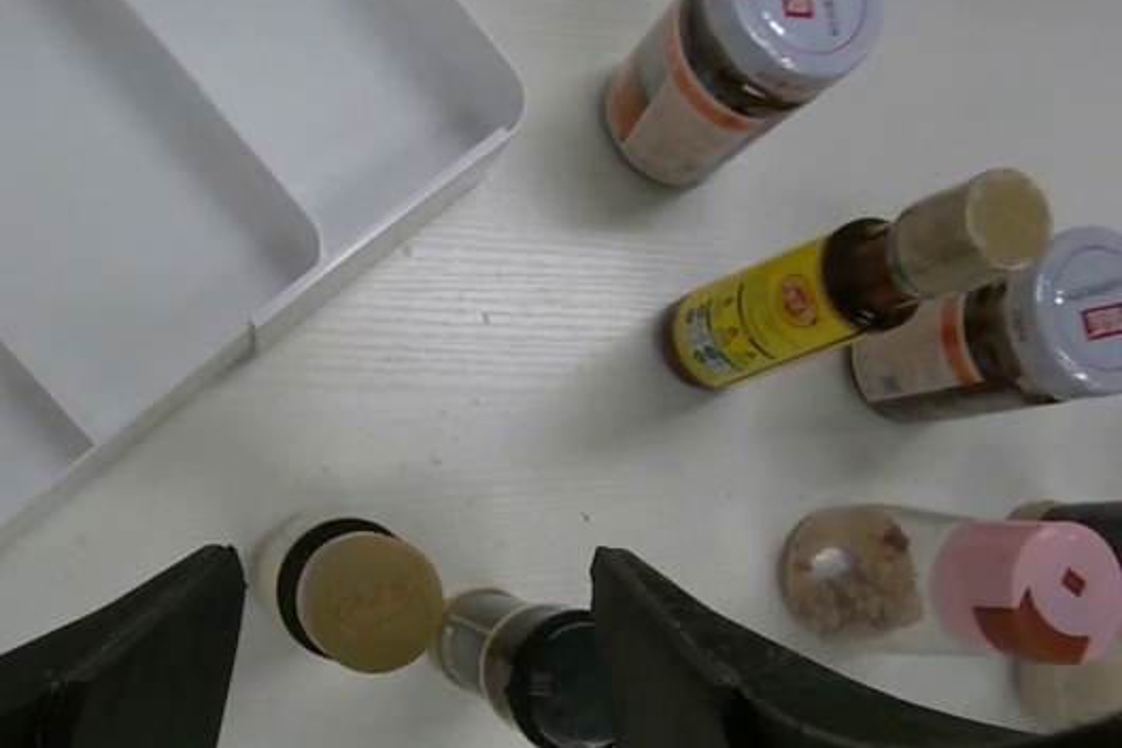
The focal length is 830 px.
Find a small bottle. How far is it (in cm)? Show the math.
Pixel: (519, 653)
Edges: (514, 727), (542, 607)
Size in the image = √((542 − 514)² + (727 − 607)²) = 123 px
Physical size ≈ 3.4 cm
Depth = focal length × physical size / size in the image = 830 × 3.4 / 123 = 22.9 cm
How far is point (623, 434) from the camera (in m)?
0.345
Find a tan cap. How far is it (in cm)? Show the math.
Pixel: (982, 228)
Edges: (951, 189), (991, 280)
Size in the image = √((991 − 951)² + (280 − 189)²) = 99 px
Physical size ≈ 2.6 cm
Depth = focal length × physical size / size in the image = 830 × 2.6 / 99 = 21.8 cm
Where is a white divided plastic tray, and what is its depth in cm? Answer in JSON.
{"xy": [66, 179], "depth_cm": 29.8}
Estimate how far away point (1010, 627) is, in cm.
26.2
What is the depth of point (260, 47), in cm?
31.7
